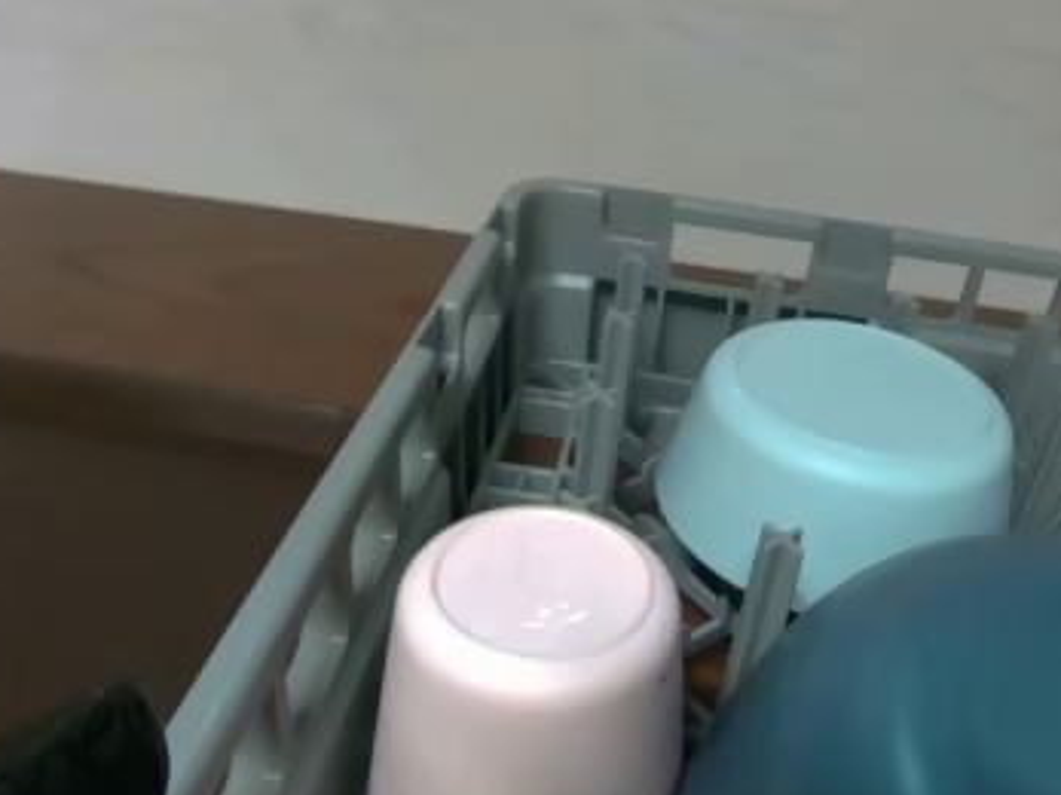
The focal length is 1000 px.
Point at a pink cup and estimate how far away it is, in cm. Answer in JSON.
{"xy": [530, 717], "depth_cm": 18.0}
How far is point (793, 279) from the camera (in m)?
0.443
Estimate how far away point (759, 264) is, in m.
0.436
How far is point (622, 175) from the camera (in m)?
0.599
